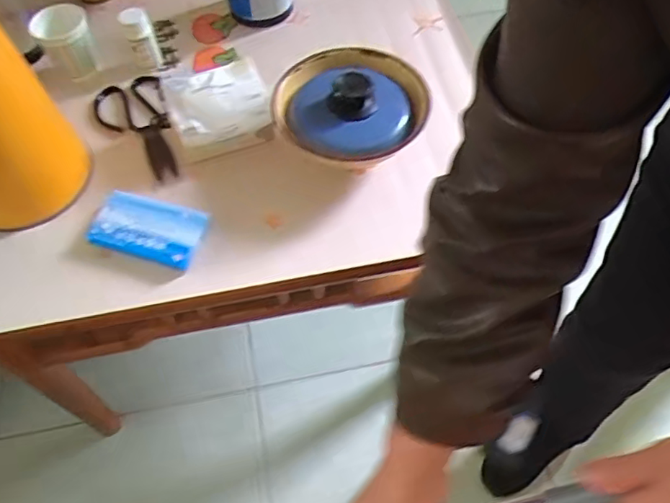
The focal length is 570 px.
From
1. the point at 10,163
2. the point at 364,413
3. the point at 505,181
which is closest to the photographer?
the point at 505,181

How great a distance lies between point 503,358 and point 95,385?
3.105 feet

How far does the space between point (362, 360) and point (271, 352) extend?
0.188 metres

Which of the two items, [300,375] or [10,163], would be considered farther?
[300,375]

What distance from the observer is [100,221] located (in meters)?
0.671

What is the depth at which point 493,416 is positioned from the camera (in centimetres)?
38.6

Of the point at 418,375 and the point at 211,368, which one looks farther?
the point at 211,368

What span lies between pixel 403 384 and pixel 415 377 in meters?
0.014

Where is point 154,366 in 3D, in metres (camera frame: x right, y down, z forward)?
(-0.358, 0.228, 1.120)

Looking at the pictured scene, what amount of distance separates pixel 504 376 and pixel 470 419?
38mm

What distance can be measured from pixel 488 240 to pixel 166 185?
51.7cm

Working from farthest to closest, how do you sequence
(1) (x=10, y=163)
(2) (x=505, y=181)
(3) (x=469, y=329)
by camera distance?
(1) (x=10, y=163) > (3) (x=469, y=329) > (2) (x=505, y=181)

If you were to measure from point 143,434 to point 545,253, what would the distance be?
100.8 cm

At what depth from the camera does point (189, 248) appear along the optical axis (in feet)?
2.126

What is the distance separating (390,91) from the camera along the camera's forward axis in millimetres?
670

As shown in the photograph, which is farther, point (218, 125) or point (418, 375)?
point (218, 125)

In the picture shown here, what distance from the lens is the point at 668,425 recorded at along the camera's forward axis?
44.66 inches

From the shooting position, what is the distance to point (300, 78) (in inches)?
28.29

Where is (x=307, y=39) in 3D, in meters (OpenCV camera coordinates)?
(-0.047, -0.363, 0.967)

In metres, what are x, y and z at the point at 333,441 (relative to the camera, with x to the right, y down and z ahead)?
(-0.003, 0.368, 1.095)

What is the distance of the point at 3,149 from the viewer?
25.50 inches

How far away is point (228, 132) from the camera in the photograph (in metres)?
0.716

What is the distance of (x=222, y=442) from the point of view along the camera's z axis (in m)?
1.165
